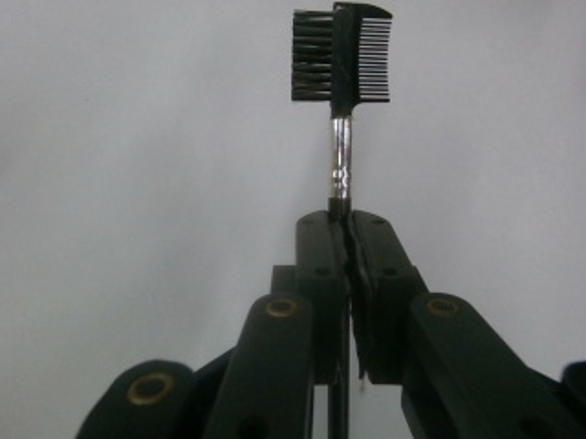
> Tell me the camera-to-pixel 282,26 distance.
191 mm or so.
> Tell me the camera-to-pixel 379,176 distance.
176 mm or so.
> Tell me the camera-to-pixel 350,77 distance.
89 mm or so.
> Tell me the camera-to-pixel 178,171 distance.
161 mm or so.
